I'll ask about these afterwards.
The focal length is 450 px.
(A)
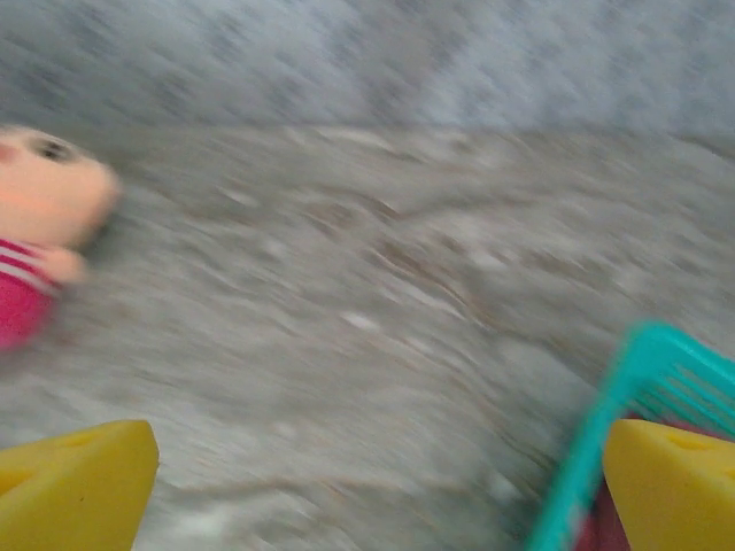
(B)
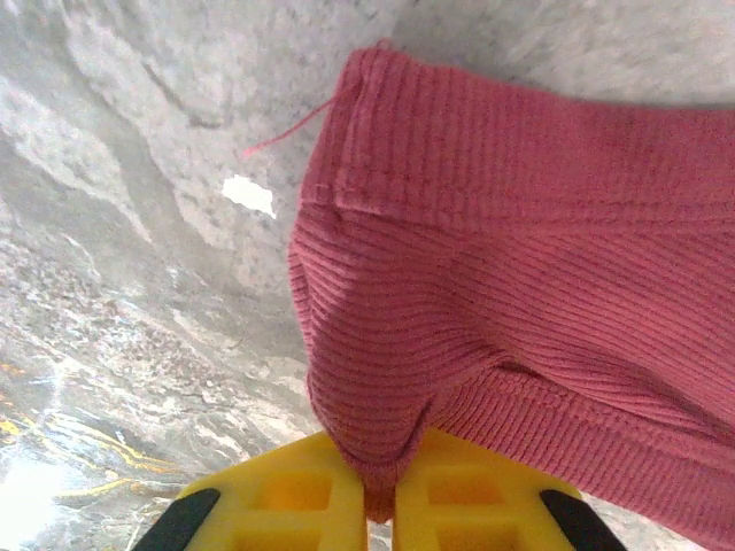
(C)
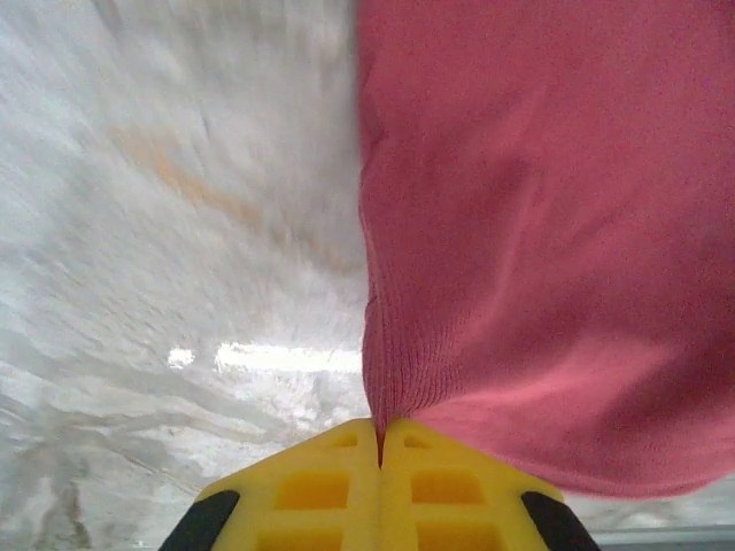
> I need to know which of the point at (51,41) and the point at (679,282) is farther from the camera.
The point at (679,282) is farther.
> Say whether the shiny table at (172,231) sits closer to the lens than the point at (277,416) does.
yes
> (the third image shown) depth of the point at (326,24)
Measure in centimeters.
Depth: 19.4 centimeters.
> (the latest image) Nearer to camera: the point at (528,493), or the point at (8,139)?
The point at (528,493) is nearer the lens.
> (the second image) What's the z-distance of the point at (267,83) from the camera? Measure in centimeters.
Roughly 6.7 centimeters.
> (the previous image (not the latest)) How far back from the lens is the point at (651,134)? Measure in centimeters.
I'd say 6.7 centimeters.
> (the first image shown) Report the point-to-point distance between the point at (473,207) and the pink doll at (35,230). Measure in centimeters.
About 40.9 centimeters.
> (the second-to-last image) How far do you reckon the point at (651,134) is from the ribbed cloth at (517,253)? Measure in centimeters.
My estimate is 2.6 centimeters.
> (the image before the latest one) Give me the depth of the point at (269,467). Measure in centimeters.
Somewhere near 7.1 centimeters.
